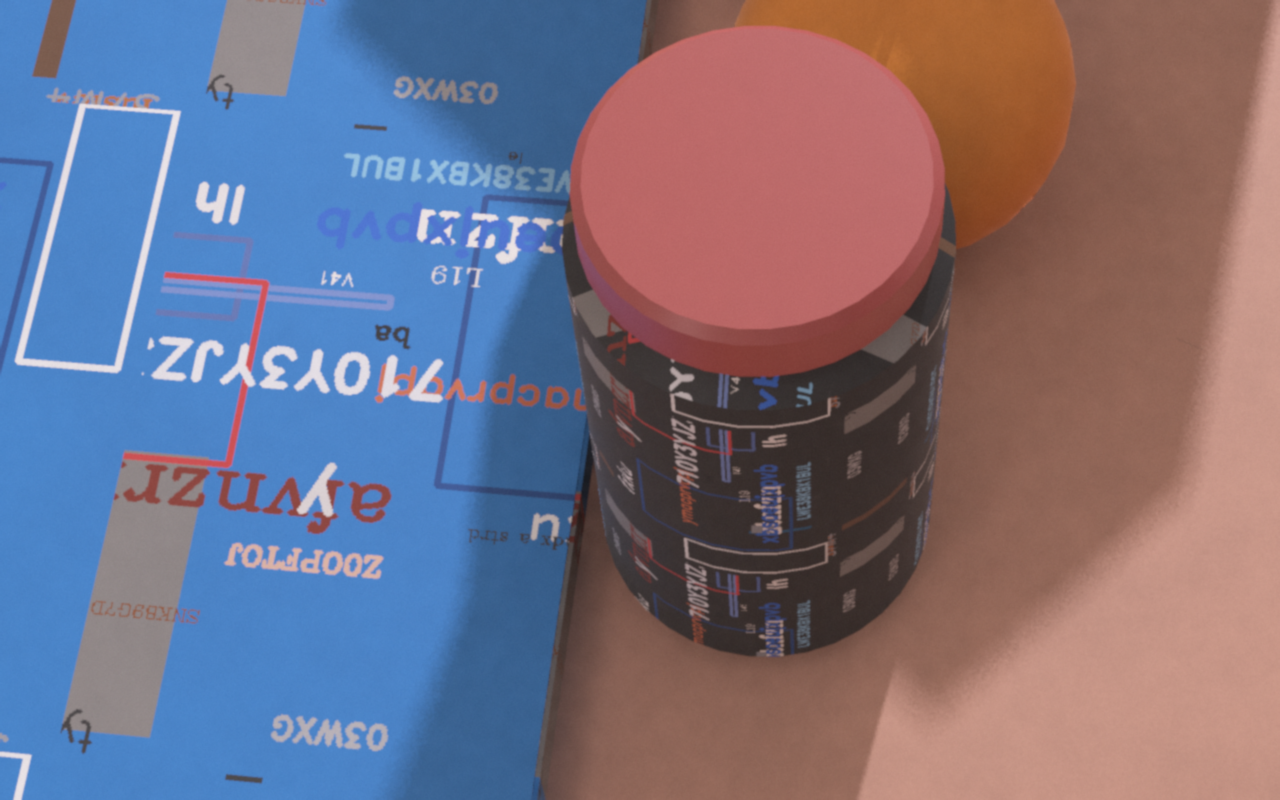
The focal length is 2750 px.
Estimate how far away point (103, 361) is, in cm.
59.7
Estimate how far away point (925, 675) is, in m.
0.57
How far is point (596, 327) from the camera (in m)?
0.47
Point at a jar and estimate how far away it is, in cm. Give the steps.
Position in the image: (761, 333)
Edge pixels: (580, 369), (949, 312)
Apparent span = sqrt((949 - 580)^2 + (369 - 312)^2) = 373 px
True span: about 6.7 cm
Depth = focal length * true span / apparent span = 2750 * 6.7 / 373 = 49.4 cm
